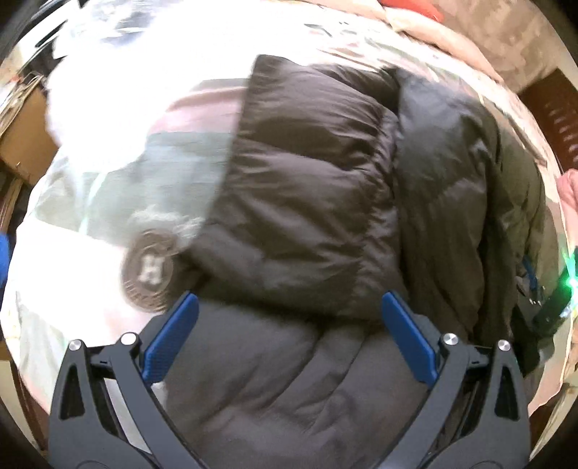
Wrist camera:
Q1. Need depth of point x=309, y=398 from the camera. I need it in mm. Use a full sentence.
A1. The z-distance from the camera to point x=309, y=398 is 120 mm.

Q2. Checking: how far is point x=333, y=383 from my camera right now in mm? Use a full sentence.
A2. The depth at point x=333, y=383 is 126 mm.

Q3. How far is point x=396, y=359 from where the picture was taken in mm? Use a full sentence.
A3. The image puts point x=396, y=359 at a depth of 135 mm.

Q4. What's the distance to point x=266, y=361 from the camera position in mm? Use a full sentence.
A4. Seen from the camera, point x=266, y=361 lies at a depth of 130 mm.

